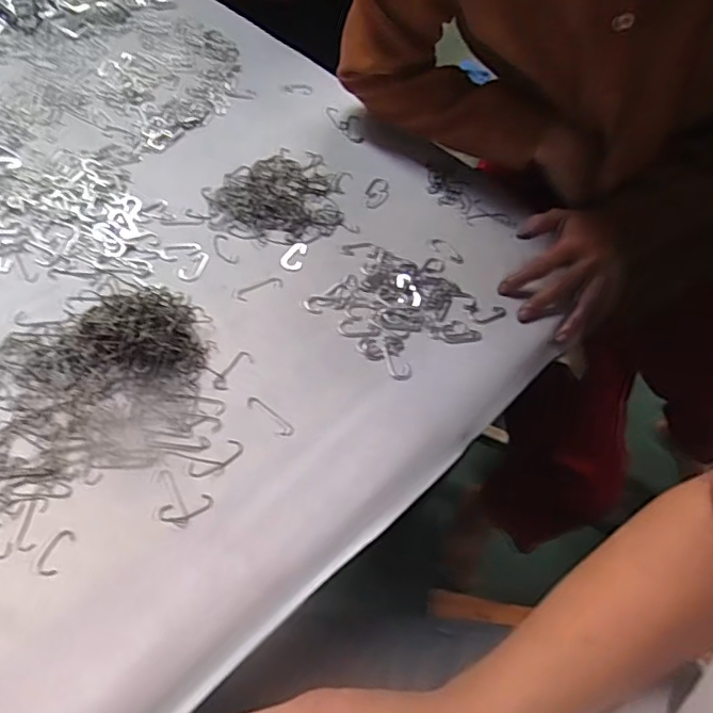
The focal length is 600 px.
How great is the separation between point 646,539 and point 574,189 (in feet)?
1.20

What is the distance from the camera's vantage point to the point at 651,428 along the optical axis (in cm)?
141.2

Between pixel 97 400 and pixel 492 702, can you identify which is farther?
pixel 97 400

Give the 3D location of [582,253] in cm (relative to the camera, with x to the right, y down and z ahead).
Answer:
(20.8, -10.0, 59.1)

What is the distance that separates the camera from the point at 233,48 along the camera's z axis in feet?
2.48

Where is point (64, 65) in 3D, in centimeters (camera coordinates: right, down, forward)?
(-35.9, -35.9, 67.3)

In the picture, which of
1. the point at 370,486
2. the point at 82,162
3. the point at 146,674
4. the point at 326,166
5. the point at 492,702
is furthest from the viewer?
the point at 326,166

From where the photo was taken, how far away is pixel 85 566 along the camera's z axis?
14.72 inches

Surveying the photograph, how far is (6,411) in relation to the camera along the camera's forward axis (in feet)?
1.37

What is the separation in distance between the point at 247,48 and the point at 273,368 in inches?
19.96

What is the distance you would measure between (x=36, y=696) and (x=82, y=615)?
0.147 feet

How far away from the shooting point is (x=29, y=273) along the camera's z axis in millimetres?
487

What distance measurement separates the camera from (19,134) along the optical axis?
58.6 centimetres

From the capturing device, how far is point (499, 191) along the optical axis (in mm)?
686

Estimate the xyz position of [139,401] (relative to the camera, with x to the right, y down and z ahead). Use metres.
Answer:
(-0.166, 0.033, 0.443)

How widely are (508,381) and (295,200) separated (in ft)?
0.88

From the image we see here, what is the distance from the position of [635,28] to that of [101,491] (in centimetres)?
53.5

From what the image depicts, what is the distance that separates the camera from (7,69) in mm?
646

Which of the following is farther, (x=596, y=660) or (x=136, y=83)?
(x=136, y=83)

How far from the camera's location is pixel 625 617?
0.34m

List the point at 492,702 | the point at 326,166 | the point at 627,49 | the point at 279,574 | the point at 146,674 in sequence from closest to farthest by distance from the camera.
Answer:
1. the point at 492,702
2. the point at 146,674
3. the point at 279,574
4. the point at 627,49
5. the point at 326,166

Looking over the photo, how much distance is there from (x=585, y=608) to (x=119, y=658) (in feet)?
0.85

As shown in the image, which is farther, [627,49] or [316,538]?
[627,49]
